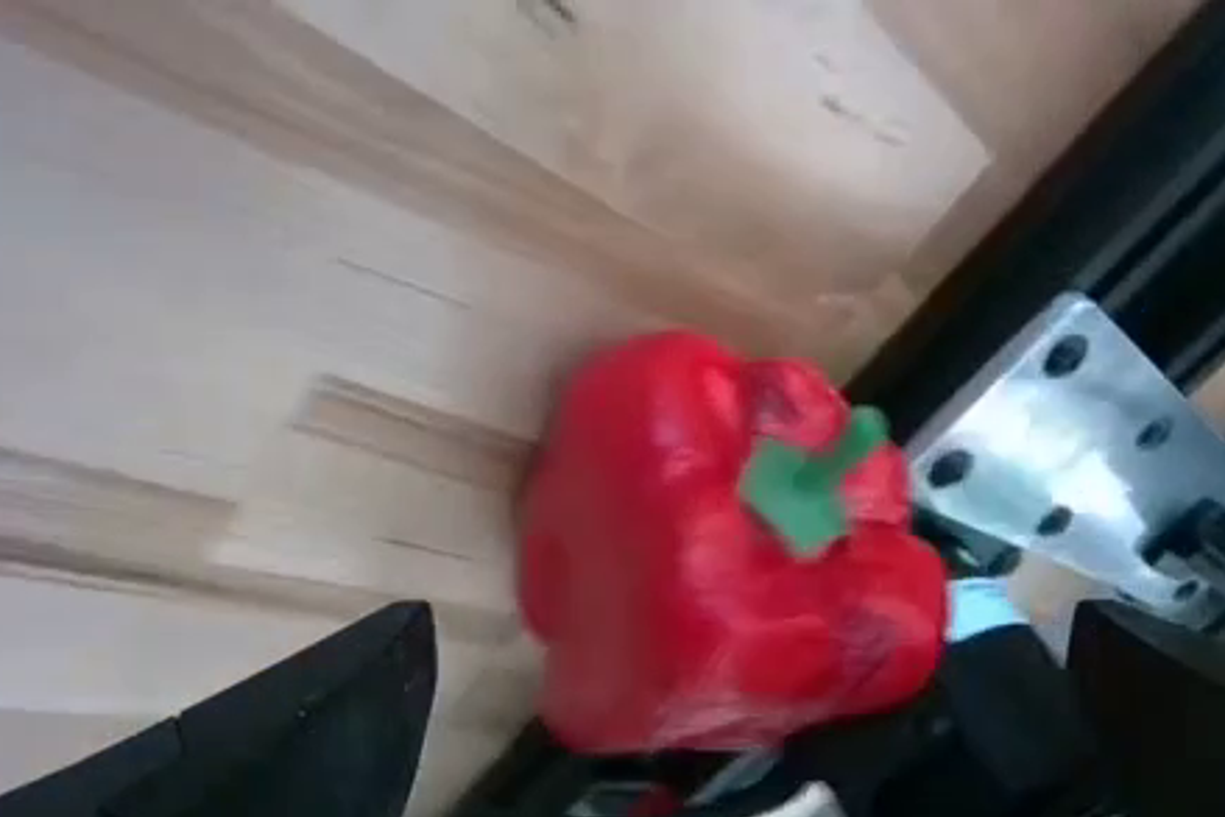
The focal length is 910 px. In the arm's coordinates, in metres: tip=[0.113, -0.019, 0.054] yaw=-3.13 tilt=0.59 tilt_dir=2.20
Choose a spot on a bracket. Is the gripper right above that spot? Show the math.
Bracket: at (1114, 458)
Going straight down, the gripper lands at: (655, 419)
Offset right in the picture ≈ 0.117 m
Offset up in the picture ≈ -0.058 m
Picture right, in the arm's axes = (cos(yaw), sin(yaw)) = (cos(-3.13), sin(-3.13)) = (-1.000, -0.012)
Picture up, in the arm's axes = (-sin(yaw), cos(yaw)) = (0.012, -1.000)
Move = offset right × picture right + offset up × picture up = 0.117 × (-1.000, -0.012) + (-0.058) × (0.012, -1.000) = (-0.118, 0.057) m
Goal = tip + move = (0.113, -0.019) + (-0.118, 0.057) = (-0.005, 0.038) m
Distance to move = √((-0.118)² + 0.057²) = 0.131 m
Lined up (within 0.02 m)? 0.131 ≥ 0.02, so no
